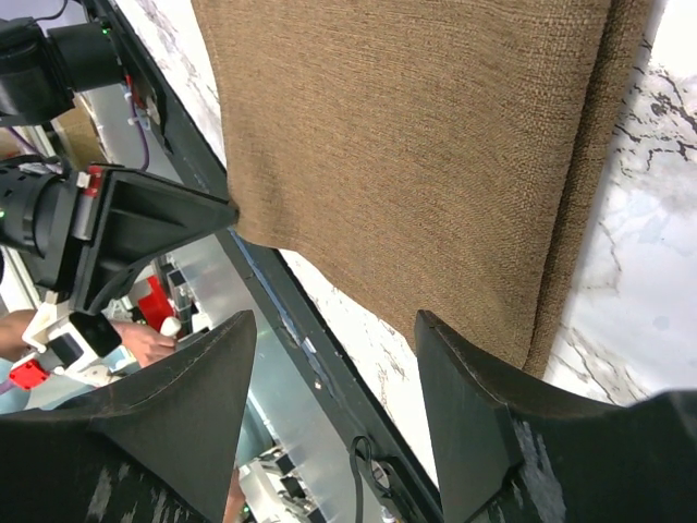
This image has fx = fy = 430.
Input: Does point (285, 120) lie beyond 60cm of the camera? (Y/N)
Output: N
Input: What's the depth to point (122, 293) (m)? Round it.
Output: 0.32m
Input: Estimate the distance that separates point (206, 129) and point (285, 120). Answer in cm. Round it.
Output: 17cm
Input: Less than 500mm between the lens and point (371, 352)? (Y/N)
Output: Y
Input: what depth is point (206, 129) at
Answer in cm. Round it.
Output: 37cm
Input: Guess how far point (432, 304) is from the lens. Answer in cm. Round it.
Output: 20cm
